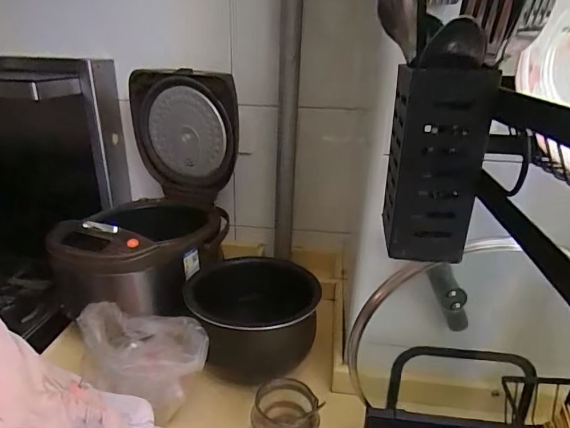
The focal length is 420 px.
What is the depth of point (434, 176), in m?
0.265
